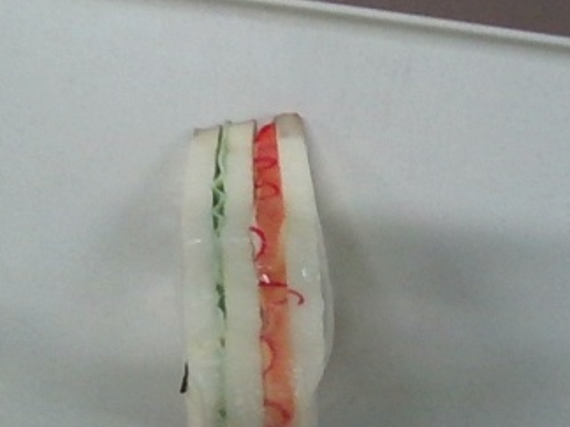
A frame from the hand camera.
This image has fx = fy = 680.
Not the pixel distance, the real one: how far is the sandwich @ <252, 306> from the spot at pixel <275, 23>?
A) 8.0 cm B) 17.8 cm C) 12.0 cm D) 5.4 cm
C)
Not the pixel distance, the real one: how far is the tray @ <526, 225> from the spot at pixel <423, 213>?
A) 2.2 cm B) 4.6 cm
B)
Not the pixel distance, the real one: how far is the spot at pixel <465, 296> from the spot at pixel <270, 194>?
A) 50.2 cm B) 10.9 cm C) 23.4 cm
B)
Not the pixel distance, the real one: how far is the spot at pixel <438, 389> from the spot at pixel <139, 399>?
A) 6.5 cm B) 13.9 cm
B)
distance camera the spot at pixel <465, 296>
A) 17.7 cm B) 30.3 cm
B)
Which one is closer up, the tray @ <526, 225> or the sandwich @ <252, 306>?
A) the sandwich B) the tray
A)
